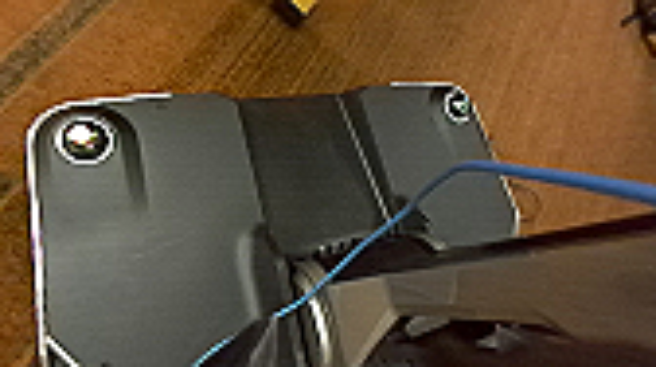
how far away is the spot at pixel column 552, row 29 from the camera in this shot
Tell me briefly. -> I'd say 50.7 inches.
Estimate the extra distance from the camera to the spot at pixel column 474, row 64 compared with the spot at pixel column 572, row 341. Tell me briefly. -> By about 35.5 inches.
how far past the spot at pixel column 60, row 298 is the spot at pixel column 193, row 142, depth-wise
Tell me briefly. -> Roughly 3.3 inches farther from the camera.
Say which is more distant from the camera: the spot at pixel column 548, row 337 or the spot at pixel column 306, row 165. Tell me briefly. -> The spot at pixel column 306, row 165 is more distant.
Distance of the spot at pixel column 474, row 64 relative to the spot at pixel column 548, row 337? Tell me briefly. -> Estimated: 40.6 inches.
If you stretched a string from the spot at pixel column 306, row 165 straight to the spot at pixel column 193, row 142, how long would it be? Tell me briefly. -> 6.2 inches
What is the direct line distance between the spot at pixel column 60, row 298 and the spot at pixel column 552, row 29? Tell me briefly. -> approx 62.4 inches
